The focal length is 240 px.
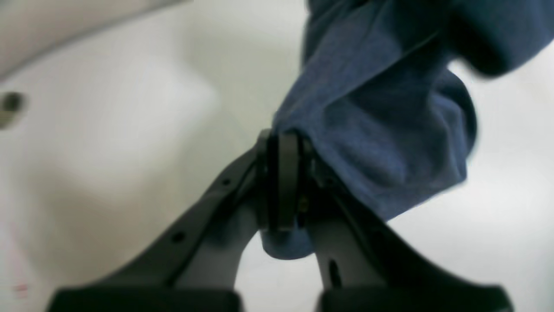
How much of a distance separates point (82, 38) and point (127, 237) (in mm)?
360

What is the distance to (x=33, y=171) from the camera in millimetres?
279

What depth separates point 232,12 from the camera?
38.5 centimetres

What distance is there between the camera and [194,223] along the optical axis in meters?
0.07

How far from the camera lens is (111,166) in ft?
0.90

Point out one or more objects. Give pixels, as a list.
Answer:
- T-shirt (372, 122)

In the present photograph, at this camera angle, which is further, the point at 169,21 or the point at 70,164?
the point at 169,21

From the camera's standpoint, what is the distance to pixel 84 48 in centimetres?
37.1

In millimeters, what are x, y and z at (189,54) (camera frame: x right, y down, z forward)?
(-137, -154, 347)

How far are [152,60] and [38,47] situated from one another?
8.66 inches

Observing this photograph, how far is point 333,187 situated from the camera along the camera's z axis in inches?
3.23

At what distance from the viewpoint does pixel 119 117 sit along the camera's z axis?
0.998 feet

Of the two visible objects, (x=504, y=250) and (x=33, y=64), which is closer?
(x=504, y=250)

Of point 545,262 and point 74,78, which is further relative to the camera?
point 74,78

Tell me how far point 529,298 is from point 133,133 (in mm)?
431

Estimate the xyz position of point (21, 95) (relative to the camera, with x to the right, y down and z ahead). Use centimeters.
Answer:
(-38.0, -9.1, 33.5)

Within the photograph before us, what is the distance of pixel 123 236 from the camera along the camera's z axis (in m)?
0.24

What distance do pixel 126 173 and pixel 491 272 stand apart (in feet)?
1.23
